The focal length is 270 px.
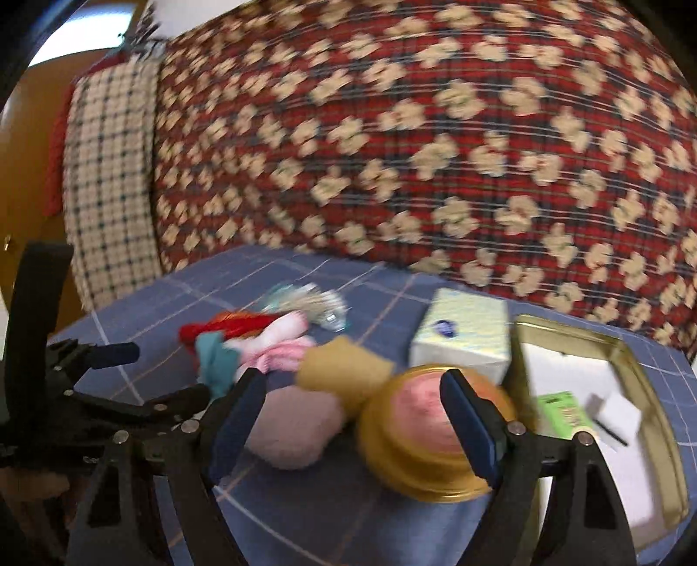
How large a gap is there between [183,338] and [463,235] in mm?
438

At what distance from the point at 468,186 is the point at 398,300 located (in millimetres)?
223

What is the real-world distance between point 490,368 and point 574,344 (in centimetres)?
17.6

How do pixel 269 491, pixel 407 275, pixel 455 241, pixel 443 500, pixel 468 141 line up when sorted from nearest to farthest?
pixel 443 500
pixel 269 491
pixel 468 141
pixel 455 241
pixel 407 275

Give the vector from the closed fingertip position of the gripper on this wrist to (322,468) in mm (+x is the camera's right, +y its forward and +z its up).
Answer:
(-23, 41, -89)

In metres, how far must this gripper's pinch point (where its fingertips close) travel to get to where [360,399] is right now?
0.07

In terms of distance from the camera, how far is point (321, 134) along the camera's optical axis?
1.432 feet

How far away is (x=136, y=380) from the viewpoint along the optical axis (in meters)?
0.22

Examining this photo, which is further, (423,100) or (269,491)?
(423,100)

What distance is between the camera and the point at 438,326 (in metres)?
0.25

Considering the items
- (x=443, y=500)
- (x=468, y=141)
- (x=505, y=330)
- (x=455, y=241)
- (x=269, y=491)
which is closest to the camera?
(x=443, y=500)

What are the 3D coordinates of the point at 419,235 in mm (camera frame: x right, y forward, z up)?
(122, 461, 116)

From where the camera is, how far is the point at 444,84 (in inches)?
12.10

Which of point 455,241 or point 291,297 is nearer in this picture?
point 291,297

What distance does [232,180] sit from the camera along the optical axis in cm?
61.1

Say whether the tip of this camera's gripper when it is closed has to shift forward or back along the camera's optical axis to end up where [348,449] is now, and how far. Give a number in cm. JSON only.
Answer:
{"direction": "forward", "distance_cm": 5.7}

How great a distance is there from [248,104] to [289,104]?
129 millimetres

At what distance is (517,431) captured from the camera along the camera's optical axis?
67 mm

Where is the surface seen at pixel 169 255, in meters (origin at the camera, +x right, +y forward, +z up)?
(-0.674, 0.816, 0.165)

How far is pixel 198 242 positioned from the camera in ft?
2.54

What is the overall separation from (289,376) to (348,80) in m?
0.49

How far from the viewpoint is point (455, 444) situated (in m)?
0.14

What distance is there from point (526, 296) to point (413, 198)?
0.908ft

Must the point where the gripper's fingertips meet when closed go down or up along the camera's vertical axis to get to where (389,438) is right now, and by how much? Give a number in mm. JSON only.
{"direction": "down", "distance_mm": 48}

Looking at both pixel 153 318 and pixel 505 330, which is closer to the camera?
pixel 505 330

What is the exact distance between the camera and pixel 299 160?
1.586 ft

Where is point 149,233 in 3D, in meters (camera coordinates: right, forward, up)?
(-0.749, 0.760, 0.245)
